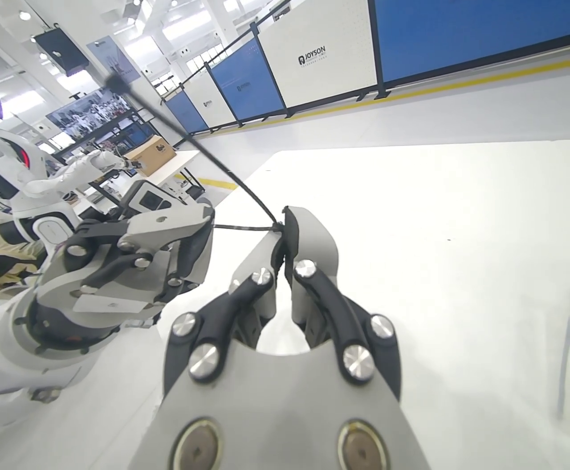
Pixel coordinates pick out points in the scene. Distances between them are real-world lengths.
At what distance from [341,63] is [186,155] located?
1.900 meters

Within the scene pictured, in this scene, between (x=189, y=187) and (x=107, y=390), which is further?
(x=189, y=187)

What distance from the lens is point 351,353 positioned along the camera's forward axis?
6.1 cm

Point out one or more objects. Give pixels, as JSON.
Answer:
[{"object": "zip tie", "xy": [196, 145]}]

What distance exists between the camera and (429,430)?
6.65 inches

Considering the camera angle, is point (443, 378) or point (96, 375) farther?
point (96, 375)

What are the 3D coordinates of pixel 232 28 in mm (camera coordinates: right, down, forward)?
(-1004, -3548, 3600)

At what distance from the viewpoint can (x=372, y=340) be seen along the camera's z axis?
0.066m

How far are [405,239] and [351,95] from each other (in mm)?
2573

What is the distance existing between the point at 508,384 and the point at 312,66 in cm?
291.3

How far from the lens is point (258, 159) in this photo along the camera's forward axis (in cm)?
230.9

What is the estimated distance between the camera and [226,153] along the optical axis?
2.873 meters

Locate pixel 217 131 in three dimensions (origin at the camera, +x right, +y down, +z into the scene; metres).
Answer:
(-1.370, -1.847, 3.947)

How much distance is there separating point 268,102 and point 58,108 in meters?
3.761

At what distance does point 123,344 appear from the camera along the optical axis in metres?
1.311

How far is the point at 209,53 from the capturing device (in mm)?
4076

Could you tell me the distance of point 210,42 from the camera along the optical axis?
13.003ft

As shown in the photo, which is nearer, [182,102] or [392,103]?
[392,103]
